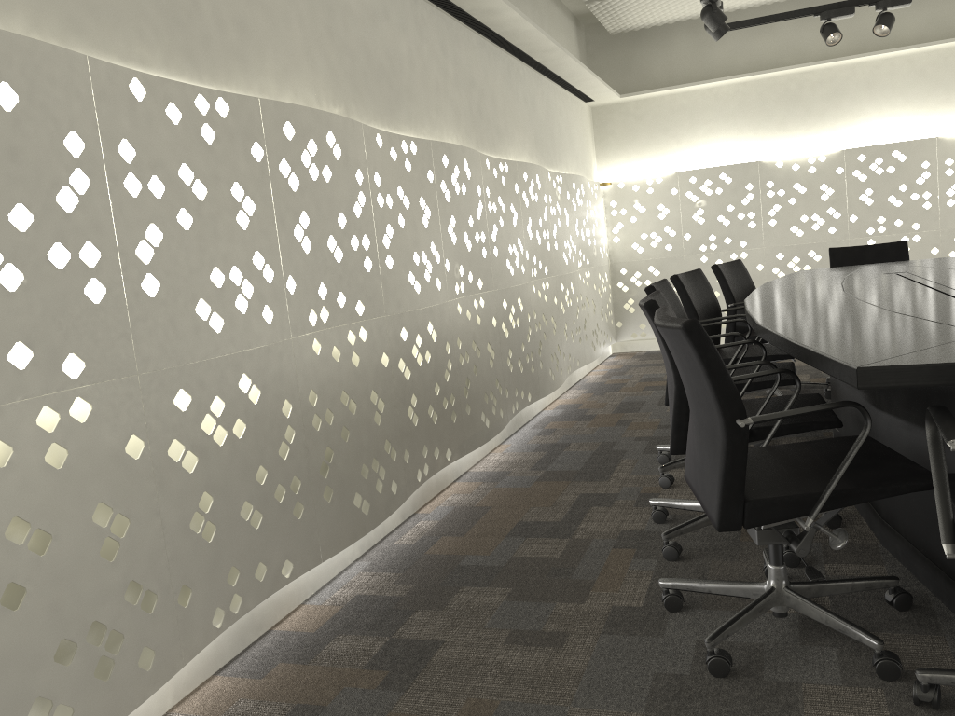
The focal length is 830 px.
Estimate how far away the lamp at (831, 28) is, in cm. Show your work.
Edge pixels: (835, 8), (835, 45)
Physical span ≈ 20.6 cm
Apparent span = 45 − 8 = 37 px
Depth = focal length × physical span ÷ apparent span = 830 × 20.6 ÷ 37 = 462.1 cm
